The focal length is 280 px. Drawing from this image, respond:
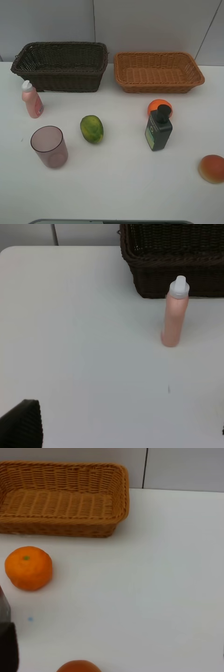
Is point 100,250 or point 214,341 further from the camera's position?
point 100,250

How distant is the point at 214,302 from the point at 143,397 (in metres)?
0.247

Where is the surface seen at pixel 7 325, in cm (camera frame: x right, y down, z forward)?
(-18.2, -1.9, 50.7)

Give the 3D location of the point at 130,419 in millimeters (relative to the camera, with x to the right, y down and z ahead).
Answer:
(26, 113, 383)

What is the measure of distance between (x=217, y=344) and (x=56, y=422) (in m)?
0.279

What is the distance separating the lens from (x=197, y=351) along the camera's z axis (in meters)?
0.455

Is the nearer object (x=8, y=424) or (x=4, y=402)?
(x=8, y=424)

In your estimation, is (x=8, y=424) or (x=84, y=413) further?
(x=84, y=413)

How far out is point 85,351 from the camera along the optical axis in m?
0.463

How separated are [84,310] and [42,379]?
15.7 cm

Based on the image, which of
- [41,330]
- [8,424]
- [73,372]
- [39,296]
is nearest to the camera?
[8,424]

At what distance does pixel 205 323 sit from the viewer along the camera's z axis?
0.495 metres

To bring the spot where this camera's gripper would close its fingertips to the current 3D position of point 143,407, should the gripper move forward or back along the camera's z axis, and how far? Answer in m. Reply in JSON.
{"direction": "forward", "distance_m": 0.270}

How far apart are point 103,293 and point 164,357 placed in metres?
0.187

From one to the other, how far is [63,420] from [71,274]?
32.2cm

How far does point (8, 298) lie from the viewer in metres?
0.553

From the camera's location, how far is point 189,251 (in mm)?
616

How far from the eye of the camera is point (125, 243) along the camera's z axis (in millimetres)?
493

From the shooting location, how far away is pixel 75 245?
0.699m

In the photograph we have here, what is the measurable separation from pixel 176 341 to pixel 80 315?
179 mm

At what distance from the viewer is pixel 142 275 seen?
485mm

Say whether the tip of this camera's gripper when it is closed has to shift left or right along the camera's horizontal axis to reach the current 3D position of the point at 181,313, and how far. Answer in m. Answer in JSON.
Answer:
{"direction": "right", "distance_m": 0.092}

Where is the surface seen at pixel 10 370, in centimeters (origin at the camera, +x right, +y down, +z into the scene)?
(-15.4, 5.3, 44.3)

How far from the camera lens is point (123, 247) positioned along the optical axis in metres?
0.483

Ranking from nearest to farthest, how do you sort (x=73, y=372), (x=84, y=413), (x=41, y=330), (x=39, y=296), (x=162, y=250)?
1. (x=84, y=413)
2. (x=73, y=372)
3. (x=41, y=330)
4. (x=39, y=296)
5. (x=162, y=250)

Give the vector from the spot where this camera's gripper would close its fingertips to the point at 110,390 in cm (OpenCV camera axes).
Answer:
(-1.2, 4.9, 29.0)

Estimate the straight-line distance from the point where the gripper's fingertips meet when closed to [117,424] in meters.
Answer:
0.270
